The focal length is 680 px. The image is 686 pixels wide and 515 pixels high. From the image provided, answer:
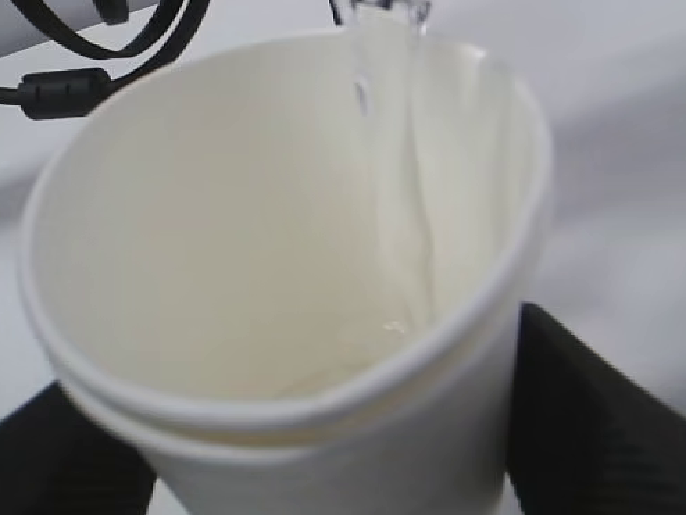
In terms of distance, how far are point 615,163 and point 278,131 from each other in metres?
0.24

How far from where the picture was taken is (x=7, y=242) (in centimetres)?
40.5

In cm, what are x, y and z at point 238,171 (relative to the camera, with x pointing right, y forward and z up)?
(-2.0, 12.7, 1.6)

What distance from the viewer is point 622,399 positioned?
8.5cm

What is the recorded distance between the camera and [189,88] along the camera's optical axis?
0.378 ft

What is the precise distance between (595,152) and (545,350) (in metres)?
0.25

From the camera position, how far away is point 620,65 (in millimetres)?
377

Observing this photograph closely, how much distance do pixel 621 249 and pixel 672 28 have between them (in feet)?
0.62

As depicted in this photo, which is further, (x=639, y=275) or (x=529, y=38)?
(x=529, y=38)

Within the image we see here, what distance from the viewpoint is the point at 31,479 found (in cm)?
7.3

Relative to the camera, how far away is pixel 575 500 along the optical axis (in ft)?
0.30

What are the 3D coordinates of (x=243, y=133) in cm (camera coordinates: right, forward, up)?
(-1.8, 12.4, 2.3)

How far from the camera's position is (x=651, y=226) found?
0.28m

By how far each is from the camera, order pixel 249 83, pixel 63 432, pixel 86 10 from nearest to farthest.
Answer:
pixel 63 432 → pixel 249 83 → pixel 86 10

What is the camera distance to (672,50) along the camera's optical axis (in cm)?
37.5

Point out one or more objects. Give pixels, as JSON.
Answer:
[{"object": "cup", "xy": [310, 339]}]
